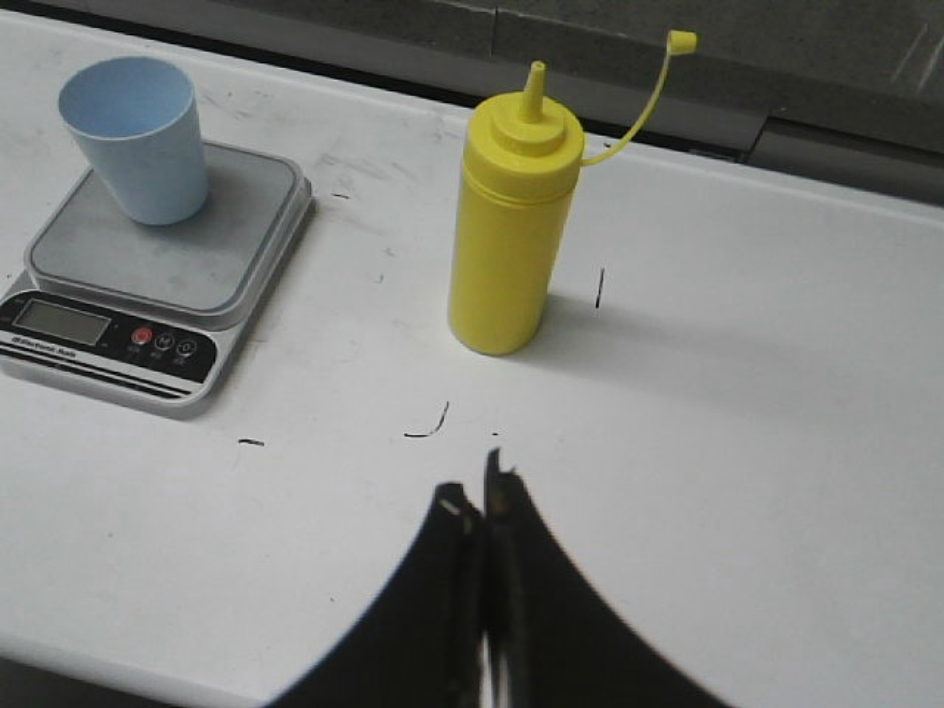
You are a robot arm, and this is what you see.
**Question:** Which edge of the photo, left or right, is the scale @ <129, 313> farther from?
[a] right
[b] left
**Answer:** [a]

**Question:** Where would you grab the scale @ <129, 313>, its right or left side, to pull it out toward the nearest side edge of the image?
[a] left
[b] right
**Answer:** [a]

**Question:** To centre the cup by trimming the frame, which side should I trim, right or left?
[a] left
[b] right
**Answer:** [b]

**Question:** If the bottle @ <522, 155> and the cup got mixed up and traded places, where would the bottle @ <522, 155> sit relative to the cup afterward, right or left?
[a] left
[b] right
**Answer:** [a]

